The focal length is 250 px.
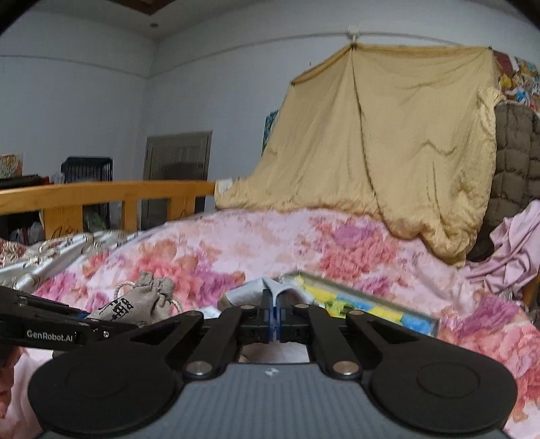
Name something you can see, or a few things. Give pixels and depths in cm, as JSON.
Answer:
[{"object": "wooden bed rail", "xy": [101, 196], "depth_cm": 57.4}, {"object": "thin grey cloth", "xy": [247, 292], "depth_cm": 13.7}]

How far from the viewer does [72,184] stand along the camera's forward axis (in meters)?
0.497

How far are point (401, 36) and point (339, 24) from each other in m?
0.415

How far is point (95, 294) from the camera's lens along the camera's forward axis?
31.2 cm

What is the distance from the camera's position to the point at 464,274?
50.7 centimetres

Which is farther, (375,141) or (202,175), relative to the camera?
(202,175)

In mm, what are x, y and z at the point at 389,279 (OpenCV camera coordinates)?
(302, 116, 596)

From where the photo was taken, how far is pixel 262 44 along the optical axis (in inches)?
57.09

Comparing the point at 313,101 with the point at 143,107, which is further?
the point at 143,107

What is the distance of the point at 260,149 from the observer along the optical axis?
5.181 ft

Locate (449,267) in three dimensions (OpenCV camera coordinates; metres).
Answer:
(0.479, 0.088, 0.557)

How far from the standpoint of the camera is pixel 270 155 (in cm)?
133.5

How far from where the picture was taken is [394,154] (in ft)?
3.231

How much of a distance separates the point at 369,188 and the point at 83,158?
7.275 feet

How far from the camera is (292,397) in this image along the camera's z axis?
0.046m

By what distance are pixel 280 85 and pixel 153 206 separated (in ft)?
5.381

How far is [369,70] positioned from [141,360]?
153.2 centimetres

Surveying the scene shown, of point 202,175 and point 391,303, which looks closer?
point 391,303
